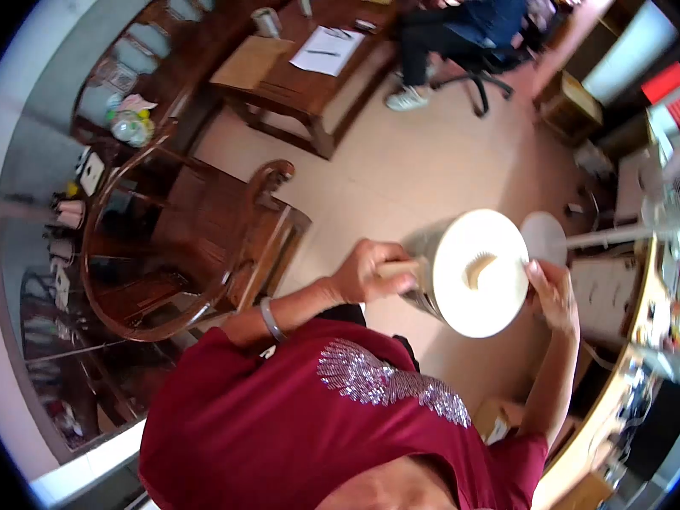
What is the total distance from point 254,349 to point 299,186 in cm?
111.8

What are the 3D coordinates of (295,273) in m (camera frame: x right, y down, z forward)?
(-0.224, 0.091, 1.289)

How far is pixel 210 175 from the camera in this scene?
102.8 cm

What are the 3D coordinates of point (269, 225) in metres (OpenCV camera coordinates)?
(-0.253, -0.106, 0.910)

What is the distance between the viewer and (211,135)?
55.91 inches

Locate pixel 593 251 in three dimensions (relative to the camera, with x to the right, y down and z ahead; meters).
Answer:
(1.499, -0.008, 0.992)

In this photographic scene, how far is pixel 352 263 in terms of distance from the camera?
12.14 inches

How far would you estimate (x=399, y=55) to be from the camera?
1086 mm

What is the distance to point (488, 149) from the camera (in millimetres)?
1250

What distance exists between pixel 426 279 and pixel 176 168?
1.222 metres

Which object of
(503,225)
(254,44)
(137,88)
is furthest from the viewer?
(137,88)

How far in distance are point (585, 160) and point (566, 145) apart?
0.192m

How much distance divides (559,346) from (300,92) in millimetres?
1113

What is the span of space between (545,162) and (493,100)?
20.16 inches

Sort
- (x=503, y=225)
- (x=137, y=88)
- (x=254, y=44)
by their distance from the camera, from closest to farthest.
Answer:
1. (x=503, y=225)
2. (x=254, y=44)
3. (x=137, y=88)

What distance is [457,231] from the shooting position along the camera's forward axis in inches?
10.52

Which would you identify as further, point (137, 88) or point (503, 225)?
point (137, 88)

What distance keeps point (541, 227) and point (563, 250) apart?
0.212 m

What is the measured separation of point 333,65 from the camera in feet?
2.744

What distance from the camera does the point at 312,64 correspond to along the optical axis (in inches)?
33.25

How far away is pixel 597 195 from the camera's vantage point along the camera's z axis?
1.042 meters

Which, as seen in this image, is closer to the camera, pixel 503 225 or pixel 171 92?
pixel 503 225

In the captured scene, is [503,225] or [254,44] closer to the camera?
[503,225]
